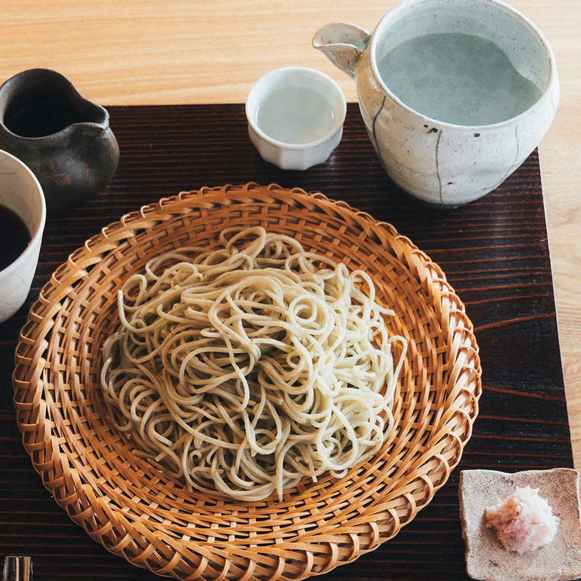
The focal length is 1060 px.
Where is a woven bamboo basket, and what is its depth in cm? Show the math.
Location: (224, 523)
Endpoints: (19, 412), (480, 388)
Size in the image = sqrt((480 - 19)^2 + (412 - 388)^2) = 462 px
True size ≈ 22.5 cm
Distance from the camera = focal length * true size / size in the image = 1060 * 22.5 / 462 = 51.6 cm
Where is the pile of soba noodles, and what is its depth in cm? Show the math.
Location: (251, 366)
Endpoints: (103, 349), (396, 381)
Size in the image = sqrt((396 - 103)^2 + (381 - 349)^2) = 295 px
True size ≈ 14.7 cm
Distance from the camera = focal length * true size / size in the image = 1060 * 14.7 / 295 = 52.8 cm
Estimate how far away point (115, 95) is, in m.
0.643
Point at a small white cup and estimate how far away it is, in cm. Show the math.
Location: (296, 117)
Endpoints: (291, 169), (299, 67)
Size in the image = sqrt((299 - 291)^2 + (169 - 67)^2) = 102 px
True size ≈ 5.6 cm
Distance from the camera = focal length * true size / size in the image = 1060 * 5.6 / 102 = 58.2 cm
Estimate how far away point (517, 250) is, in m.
0.576
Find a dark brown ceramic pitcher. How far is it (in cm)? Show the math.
Location: (55, 135)
Endpoints: (9, 79), (100, 189)
Size in the image = sqrt((100 - 9)^2 + (189 - 79)^2) = 143 px
True size ≈ 7.4 cm
Distance from the camera = focal length * true size / size in the image = 1060 * 7.4 / 143 = 54.9 cm
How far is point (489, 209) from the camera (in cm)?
58.6
